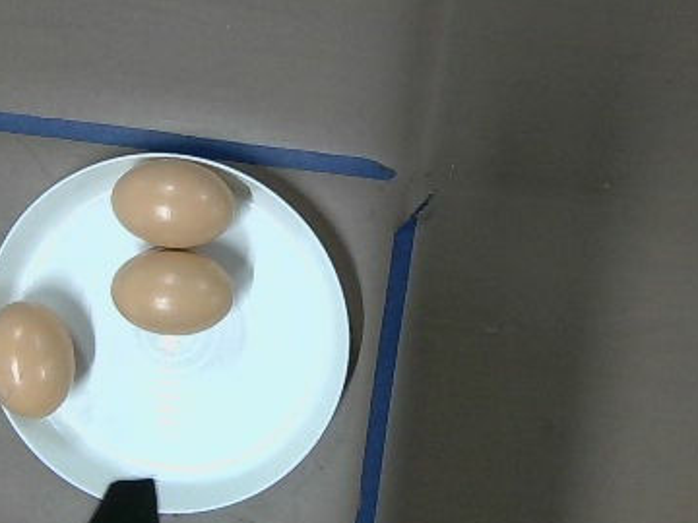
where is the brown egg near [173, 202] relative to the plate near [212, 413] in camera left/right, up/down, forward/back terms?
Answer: 0.011 m left, 0.107 m up and 0.044 m back
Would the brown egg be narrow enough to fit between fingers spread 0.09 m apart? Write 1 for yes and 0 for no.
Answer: 1
